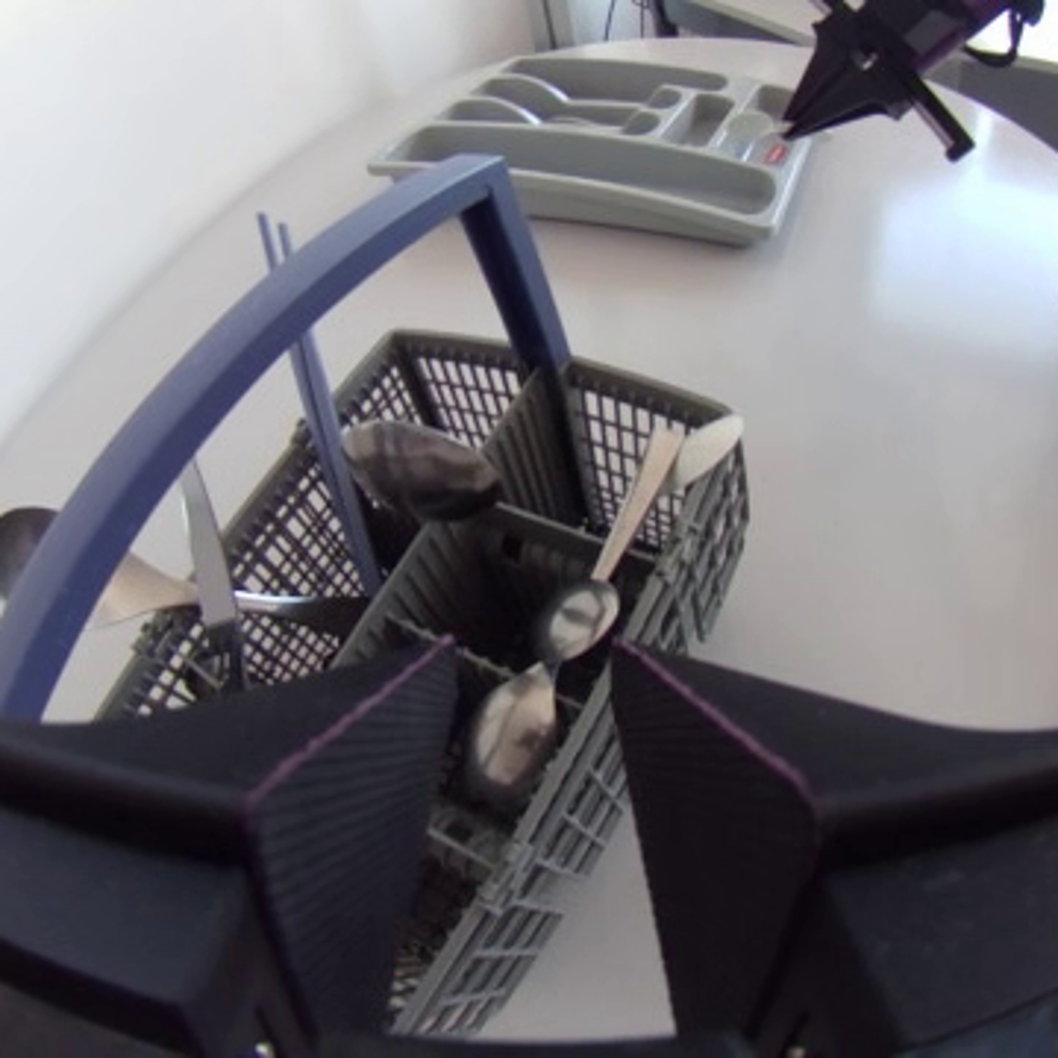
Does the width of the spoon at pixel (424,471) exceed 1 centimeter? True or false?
true
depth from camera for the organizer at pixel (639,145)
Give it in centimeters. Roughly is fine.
49
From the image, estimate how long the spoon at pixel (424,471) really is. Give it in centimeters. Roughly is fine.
4
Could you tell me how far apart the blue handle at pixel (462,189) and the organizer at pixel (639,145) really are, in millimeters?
398
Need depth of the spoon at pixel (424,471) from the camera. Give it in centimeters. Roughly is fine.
17
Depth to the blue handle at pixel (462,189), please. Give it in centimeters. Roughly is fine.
16
